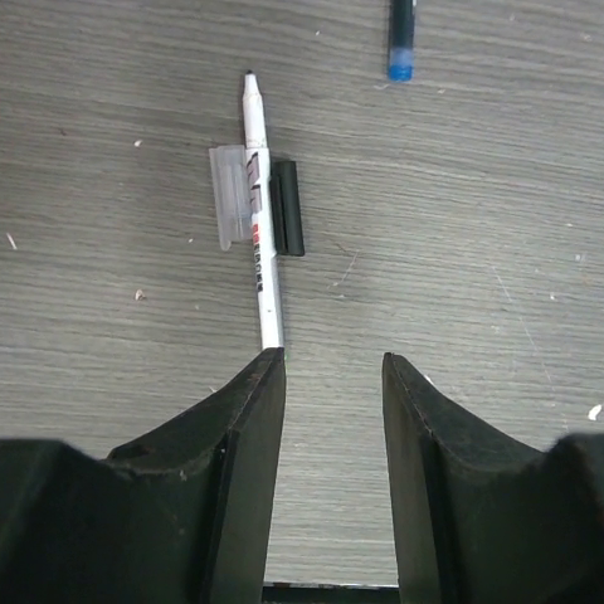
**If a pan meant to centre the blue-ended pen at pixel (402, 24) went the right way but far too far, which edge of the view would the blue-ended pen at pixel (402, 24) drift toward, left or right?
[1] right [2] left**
[2]

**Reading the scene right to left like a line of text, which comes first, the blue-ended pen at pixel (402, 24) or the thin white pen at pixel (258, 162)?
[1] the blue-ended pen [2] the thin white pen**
[1]

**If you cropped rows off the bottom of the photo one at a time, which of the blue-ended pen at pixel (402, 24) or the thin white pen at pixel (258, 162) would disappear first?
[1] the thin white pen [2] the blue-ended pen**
[1]

